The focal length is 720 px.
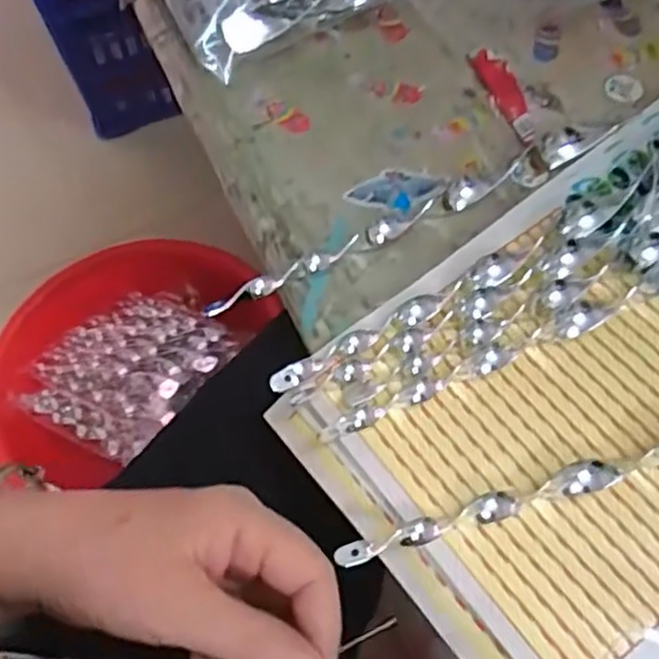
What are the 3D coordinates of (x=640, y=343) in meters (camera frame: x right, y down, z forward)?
(0.163, 0.007, 0.374)

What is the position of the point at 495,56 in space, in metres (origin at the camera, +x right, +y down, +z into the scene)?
(0.114, -0.186, 0.494)

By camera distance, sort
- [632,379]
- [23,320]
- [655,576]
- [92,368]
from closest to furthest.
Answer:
[655,576] < [632,379] < [92,368] < [23,320]

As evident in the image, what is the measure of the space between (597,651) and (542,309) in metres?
0.167

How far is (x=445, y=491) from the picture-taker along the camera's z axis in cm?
34.4

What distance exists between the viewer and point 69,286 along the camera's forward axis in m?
1.081

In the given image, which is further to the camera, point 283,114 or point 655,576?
point 283,114

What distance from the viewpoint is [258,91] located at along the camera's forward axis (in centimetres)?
48.9

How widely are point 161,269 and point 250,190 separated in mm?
669

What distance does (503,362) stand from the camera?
1.202 feet

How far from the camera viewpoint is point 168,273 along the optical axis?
1.092m

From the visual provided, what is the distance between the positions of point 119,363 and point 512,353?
0.681 meters

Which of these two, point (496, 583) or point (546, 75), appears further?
point (546, 75)

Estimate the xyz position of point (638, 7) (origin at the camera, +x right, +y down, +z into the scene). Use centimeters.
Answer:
(22.0, -22.9, 51.6)

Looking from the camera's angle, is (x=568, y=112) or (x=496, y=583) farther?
(x=568, y=112)

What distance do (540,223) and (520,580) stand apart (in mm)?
199

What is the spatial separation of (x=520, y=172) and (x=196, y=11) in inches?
9.63

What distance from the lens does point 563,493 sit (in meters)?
0.334

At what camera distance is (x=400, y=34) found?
0.519m

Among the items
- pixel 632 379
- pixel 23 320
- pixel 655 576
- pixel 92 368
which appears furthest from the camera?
pixel 23 320

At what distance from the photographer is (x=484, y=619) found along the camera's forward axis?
321 mm

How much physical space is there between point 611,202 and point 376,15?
0.229 metres

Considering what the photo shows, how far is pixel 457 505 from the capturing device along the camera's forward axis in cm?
33.9
